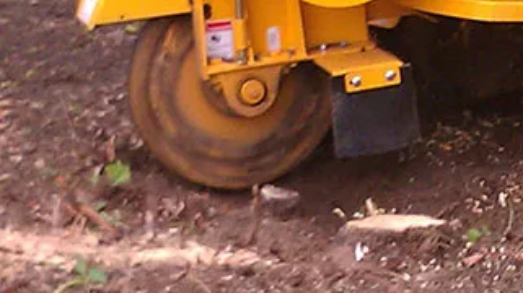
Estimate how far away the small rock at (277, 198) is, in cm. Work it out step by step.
Edge pixels: (259, 199), (300, 199)
Real span ≈ 11.0 cm
Apparent span = 300 − 259 = 41 px
Focal length ≈ 1450 px
Depth = focal length × real span ÷ apparent span = 1450 × 11.0 ÷ 41 = 389.0 cm
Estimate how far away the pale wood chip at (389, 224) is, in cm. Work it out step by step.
Edge pixels: (345, 223), (446, 223)
Real span ≈ 26.1 cm
Apparent span = 446 − 345 = 101 px
Depth = focal length × real span ÷ apparent span = 1450 × 26.1 ÷ 101 = 374.7 cm
